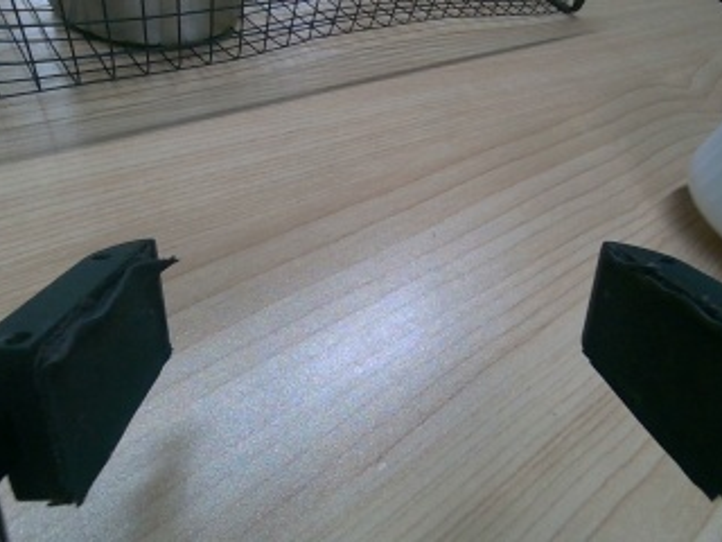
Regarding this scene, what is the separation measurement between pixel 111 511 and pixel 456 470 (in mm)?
85

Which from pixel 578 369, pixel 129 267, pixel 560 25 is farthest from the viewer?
pixel 560 25

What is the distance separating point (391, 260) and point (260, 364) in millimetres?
59

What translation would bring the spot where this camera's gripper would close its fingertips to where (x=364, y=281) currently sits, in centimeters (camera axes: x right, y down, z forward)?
(-0.5, 0.1, 5.0)

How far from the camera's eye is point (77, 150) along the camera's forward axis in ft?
0.552

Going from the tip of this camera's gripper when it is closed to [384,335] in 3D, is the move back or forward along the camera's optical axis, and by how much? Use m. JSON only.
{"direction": "forward", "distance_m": 0.039}

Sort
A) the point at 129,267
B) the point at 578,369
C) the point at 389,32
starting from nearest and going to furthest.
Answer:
the point at 129,267, the point at 578,369, the point at 389,32

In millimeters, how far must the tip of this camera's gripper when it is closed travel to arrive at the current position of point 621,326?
47

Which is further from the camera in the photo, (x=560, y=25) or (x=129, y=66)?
(x=560, y=25)

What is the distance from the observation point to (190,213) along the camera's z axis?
16.2cm

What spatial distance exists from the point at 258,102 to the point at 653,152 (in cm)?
19.7

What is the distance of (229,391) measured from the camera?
0.130 m

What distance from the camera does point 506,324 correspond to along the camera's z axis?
6.47 inches

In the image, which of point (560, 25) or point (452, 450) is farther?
point (560, 25)

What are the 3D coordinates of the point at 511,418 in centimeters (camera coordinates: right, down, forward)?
(4.4, 4.3, 14.4)

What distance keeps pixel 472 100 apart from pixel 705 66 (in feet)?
0.679

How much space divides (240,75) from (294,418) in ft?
0.509

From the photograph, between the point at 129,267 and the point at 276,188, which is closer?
the point at 129,267

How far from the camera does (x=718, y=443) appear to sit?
0.218 feet

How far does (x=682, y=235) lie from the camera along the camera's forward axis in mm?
214

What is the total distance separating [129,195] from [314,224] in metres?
0.063

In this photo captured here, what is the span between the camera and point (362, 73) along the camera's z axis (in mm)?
236

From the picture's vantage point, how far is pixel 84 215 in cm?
15.3

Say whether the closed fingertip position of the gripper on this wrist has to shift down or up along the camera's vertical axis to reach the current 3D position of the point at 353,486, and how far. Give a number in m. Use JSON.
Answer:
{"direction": "down", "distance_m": 0.052}

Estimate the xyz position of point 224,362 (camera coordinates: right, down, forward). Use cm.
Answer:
(-3.8, 2.5, 13.5)

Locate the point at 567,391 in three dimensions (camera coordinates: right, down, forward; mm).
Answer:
(64, 37, 153)

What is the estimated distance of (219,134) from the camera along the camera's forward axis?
0.189 meters
